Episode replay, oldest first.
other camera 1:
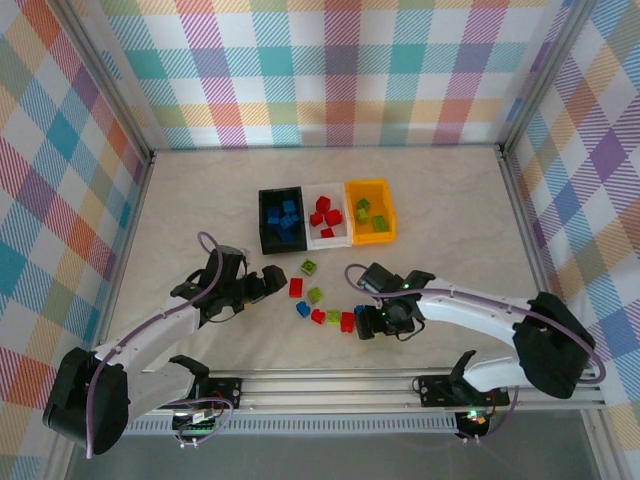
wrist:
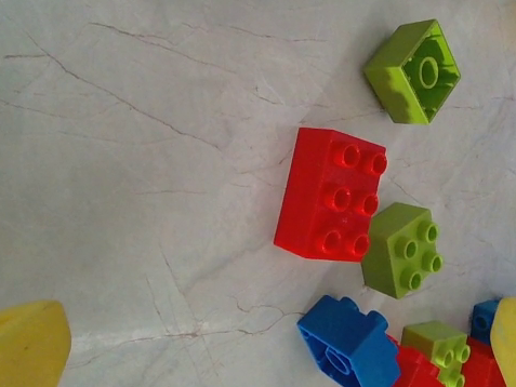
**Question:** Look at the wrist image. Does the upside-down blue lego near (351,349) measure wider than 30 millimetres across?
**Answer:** Yes

